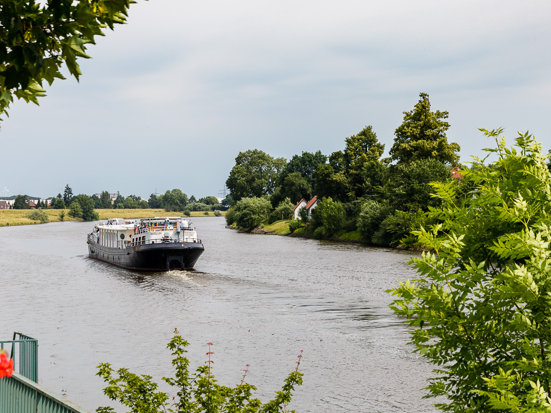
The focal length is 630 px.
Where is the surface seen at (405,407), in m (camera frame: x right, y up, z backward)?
(3.16, -4.87, -15.03)

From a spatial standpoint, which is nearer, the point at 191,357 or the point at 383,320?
the point at 191,357

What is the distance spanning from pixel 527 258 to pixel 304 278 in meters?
33.3

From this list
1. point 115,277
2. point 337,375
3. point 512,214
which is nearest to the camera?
point 512,214

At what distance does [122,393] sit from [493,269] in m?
5.45

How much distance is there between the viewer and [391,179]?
73.1 m

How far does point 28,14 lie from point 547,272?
5.31 meters

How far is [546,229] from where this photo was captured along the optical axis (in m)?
6.71

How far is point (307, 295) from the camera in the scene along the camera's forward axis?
33.0m

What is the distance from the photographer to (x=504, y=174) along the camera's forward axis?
782 cm

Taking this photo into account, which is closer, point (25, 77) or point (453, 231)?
point (25, 77)

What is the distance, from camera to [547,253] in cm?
639

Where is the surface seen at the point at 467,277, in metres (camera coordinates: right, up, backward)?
(2.16, -0.80, -7.03)

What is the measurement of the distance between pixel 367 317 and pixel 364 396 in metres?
11.1

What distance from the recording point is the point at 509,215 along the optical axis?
6.90 m

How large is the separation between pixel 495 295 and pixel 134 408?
530cm

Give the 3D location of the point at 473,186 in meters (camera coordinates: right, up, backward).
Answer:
(2.91, 0.29, -9.20)

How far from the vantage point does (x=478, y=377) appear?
22.8 feet

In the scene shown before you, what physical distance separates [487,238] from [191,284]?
32.7 m

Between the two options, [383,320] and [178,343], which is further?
[383,320]

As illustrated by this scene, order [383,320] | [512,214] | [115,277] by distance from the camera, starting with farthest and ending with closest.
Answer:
[115,277]
[383,320]
[512,214]

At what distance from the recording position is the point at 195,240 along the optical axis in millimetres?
49342

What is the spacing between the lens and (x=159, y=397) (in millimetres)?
9115
